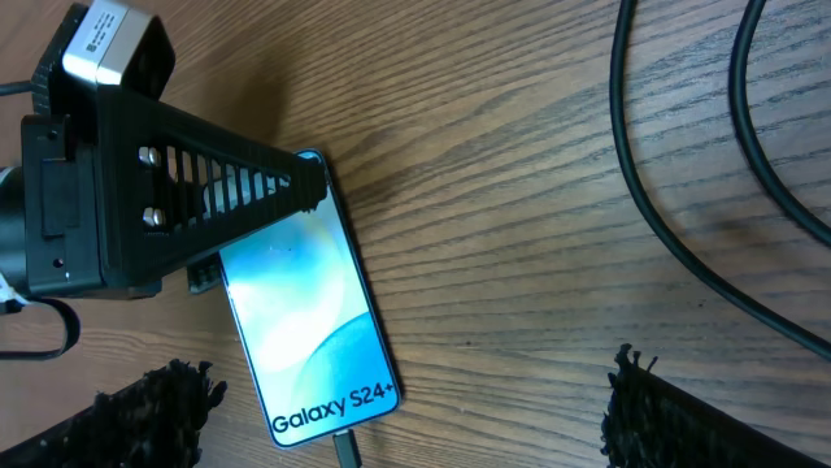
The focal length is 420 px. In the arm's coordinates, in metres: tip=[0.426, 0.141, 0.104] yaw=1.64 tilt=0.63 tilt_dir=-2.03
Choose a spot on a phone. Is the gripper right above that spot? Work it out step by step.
Phone: at (292, 273)
Spot straight below the gripper: (545, 283)
Error right in the image: about -0.129 m
Error up in the image: about -0.006 m (measured in the arm's xy plane; from this camera angle, the point appears above the landing spot)
Image right, in the arm's axes = (cos(yaw), sin(yaw)) = (cos(1.64), sin(1.64)) = (-0.069, 0.998)
Image up, in the arm's axes = (-sin(yaw), cos(yaw)) = (-0.998, -0.069)
Move = error right * image right + error up * image up = -0.129 * (-0.069, 0.998) + (-0.006) * (-0.998, -0.069) = (0.015, -0.128) m
New position = tip + move = (0.426, 0.141) + (0.015, -0.128) = (0.441, 0.013) m
Length of the move = sqrt(0.015^2 + (-0.128)^2) = 0.129 m
Lined up (within 0.02 m)? 0.129 >= 0.02, so no
